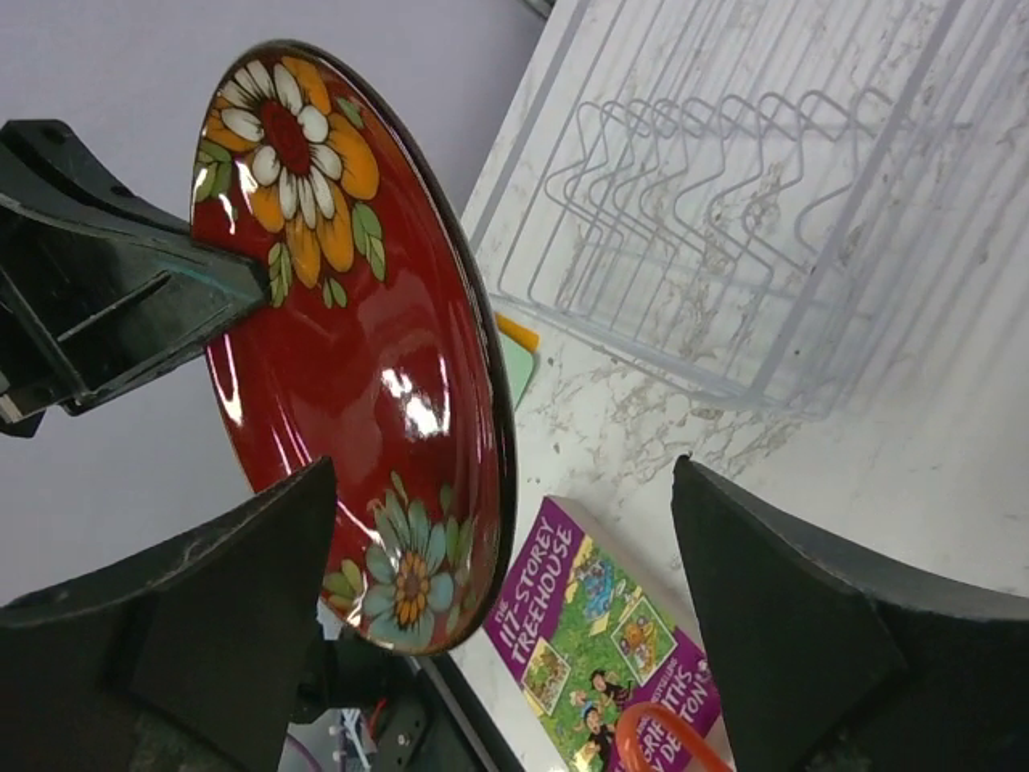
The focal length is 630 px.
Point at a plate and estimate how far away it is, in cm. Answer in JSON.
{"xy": [370, 369], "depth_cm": 17.1}
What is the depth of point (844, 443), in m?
0.355
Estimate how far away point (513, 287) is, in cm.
66.2
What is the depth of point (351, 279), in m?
0.162
